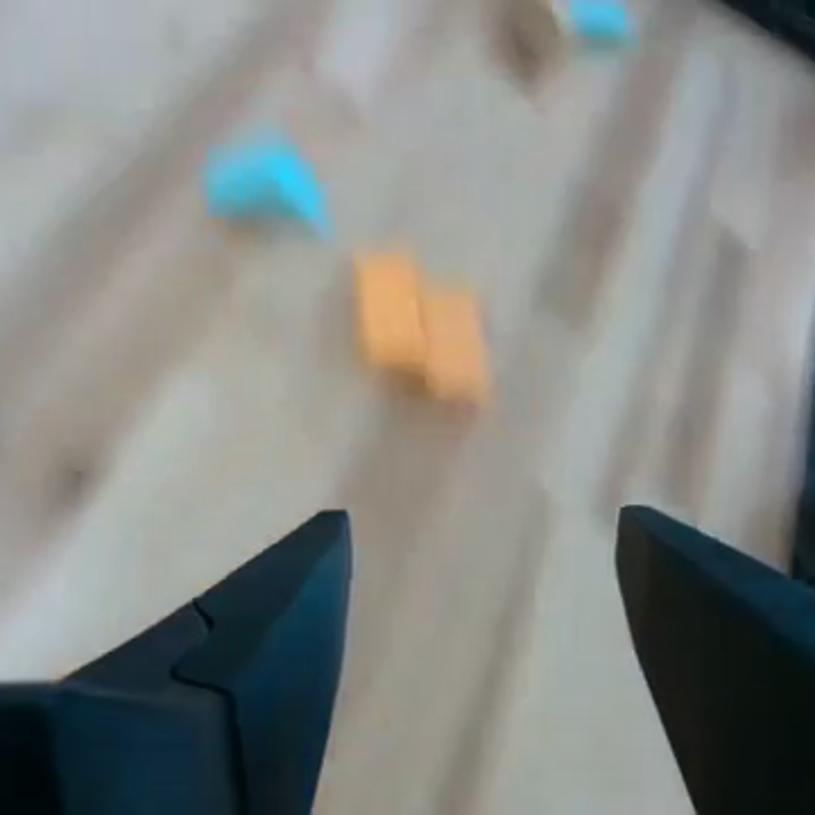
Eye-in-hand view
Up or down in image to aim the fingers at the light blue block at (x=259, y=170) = up
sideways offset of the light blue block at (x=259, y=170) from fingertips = left by 8.9 centimetres
